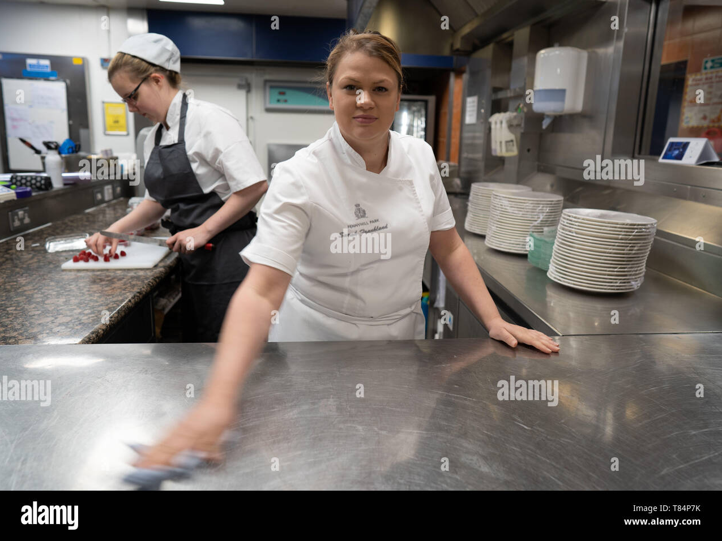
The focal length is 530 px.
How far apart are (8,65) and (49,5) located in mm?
630

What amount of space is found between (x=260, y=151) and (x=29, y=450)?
15.2ft

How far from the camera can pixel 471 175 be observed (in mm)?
3893

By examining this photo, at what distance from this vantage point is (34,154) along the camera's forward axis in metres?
4.72

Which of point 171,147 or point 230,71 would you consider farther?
point 230,71

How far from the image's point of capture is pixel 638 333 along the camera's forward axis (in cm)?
135

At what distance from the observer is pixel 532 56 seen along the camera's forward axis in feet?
9.72

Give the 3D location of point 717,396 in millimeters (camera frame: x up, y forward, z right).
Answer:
(-225, 943, 637)

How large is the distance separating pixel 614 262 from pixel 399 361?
981mm

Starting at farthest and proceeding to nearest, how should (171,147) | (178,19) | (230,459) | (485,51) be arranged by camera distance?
(178,19)
(485,51)
(171,147)
(230,459)

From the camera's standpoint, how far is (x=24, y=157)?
469 cm

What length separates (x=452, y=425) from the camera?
0.81 meters

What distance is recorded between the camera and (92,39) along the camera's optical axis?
15.3 feet

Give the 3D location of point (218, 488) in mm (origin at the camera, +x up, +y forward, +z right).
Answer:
(-271, 655, -177)

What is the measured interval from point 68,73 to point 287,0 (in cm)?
208

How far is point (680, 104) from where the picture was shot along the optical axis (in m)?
2.26

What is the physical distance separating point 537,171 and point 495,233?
0.95 metres

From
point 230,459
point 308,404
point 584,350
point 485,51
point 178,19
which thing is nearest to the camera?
point 230,459

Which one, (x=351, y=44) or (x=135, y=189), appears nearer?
(x=351, y=44)

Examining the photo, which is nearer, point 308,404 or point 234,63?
point 308,404

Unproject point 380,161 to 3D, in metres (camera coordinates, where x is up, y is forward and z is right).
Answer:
(0.28, 1.33, 0.05)

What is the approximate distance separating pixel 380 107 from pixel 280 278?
440mm

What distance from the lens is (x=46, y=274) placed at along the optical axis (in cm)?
192
